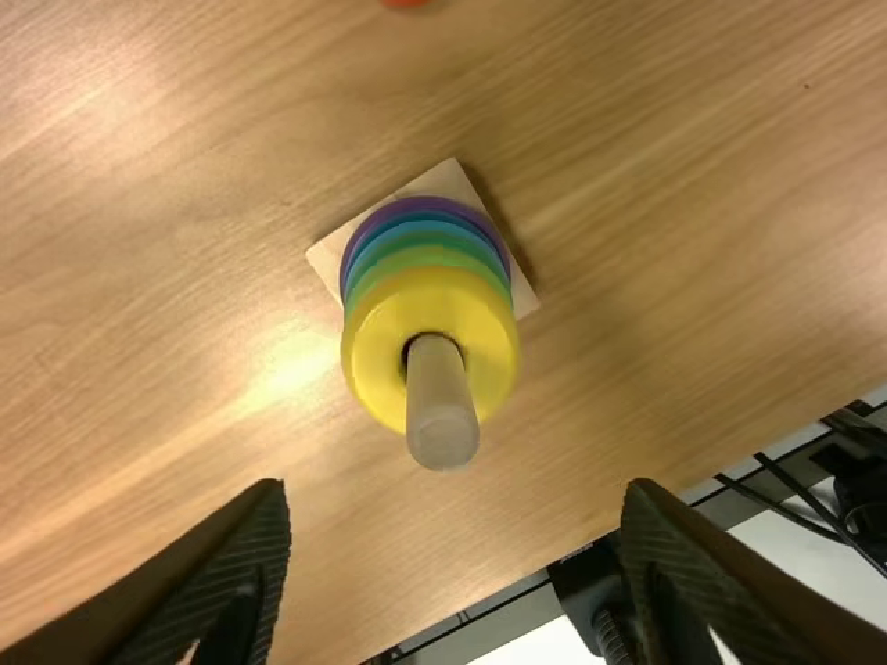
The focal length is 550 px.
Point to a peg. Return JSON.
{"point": [441, 420]}
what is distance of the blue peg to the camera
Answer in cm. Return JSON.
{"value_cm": null}
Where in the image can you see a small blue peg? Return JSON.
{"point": null}
